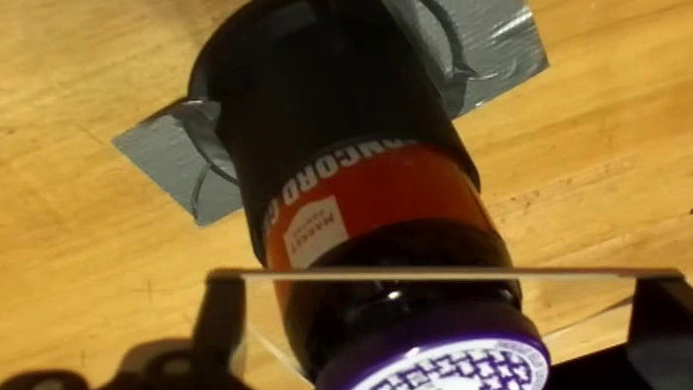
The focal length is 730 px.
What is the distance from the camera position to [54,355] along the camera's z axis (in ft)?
1.25

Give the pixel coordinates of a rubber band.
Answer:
(380, 275)

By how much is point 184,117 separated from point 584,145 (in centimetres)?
19.6

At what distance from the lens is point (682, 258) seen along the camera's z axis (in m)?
0.48

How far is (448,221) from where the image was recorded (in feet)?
0.68

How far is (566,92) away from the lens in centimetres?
32.9

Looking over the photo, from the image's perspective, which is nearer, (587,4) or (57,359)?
(587,4)

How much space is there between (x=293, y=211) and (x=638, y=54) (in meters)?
0.19

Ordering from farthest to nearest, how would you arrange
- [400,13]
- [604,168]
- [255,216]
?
1. [604,168]
2. [400,13]
3. [255,216]

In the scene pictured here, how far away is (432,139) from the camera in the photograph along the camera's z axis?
0.23 m

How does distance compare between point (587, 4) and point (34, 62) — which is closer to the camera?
point (34, 62)

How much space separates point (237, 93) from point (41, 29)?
6.9cm

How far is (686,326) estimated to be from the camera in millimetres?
142

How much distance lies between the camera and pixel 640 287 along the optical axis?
0.16m

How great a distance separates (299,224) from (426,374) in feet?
0.18

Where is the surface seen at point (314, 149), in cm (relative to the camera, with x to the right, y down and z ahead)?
(-1.0, -1.4, 22.4)

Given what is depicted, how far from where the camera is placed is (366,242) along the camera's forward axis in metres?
0.20

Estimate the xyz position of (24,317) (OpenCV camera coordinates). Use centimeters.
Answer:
(-15.9, 6.0, 35.0)
